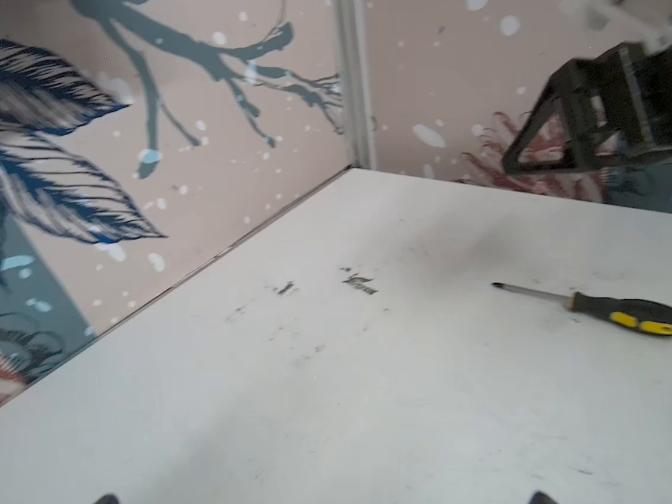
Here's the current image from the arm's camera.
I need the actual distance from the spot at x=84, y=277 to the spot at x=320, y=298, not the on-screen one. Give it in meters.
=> Approx. 0.30 m.
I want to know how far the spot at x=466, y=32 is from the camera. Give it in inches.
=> Approx. 24 in.
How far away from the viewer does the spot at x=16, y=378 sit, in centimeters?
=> Approx. 44 cm.
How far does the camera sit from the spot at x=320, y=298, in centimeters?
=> Approx. 46 cm.
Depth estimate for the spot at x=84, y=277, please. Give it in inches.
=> Approx. 19 in.
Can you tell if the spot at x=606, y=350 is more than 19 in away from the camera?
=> Nope.
